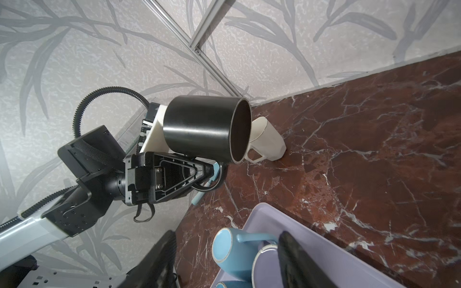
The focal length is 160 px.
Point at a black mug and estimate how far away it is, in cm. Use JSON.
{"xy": [207, 123], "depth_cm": 18.0}
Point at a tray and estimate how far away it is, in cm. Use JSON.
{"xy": [348, 271], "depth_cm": 23.9}
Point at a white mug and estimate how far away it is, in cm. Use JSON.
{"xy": [266, 143], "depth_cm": 43.2}
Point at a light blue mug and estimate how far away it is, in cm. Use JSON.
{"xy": [234, 248], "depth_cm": 29.2}
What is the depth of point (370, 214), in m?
0.259
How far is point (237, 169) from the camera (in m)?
0.615
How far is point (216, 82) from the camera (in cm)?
83.5
